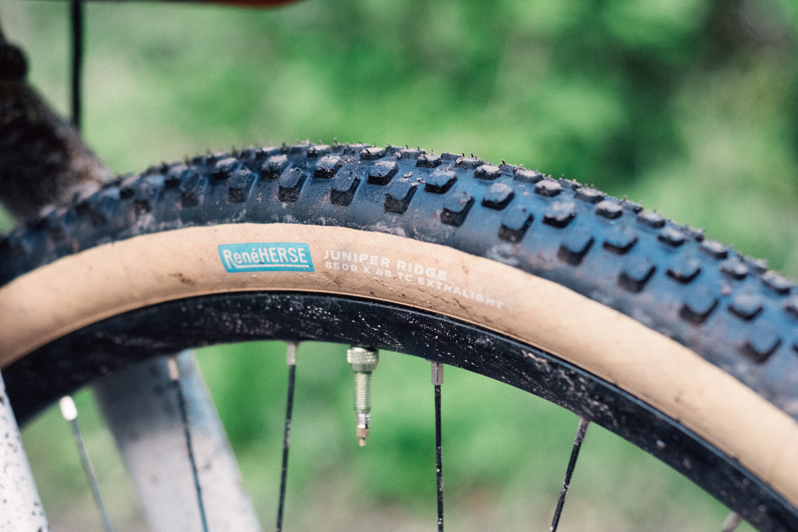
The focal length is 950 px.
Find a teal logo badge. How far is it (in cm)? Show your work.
Location: (266, 257)
Edges: (219, 255), (309, 257)
Size in pixels = √((309 − 219)² + (257 − 255)²) = 90 px
Real size ≈ 3.3 cm
Depth = focal length × real size ÷ size in pixels = 950 × 3.3 ÷ 90 = 34.8 cm
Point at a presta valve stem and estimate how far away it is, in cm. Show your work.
Location: (362, 386)
Edges: (362, 347), (362, 446)
Size in pixels = 446 − 347 = 99 px
Real size ≈ 3.9 cm
Depth = focal length × real size ÷ size in pixels = 950 × 3.9 ÷ 99 = 37.4 cm
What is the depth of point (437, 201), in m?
0.323
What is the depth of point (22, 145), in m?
0.449
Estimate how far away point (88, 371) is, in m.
0.399
